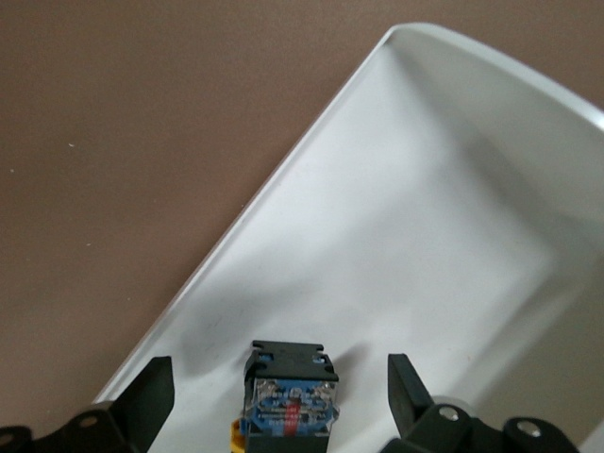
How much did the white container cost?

The photo doesn't show what the white container cost, so I can't tell.

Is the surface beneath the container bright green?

No, it's brown.

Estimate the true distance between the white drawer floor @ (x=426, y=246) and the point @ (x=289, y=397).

8.7cm.

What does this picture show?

A small black and blue part with a clear section and a bit of red sits in a white container on a brown surface, with two black gripper fingers on either side of it.

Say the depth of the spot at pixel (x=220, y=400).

16.6cm.

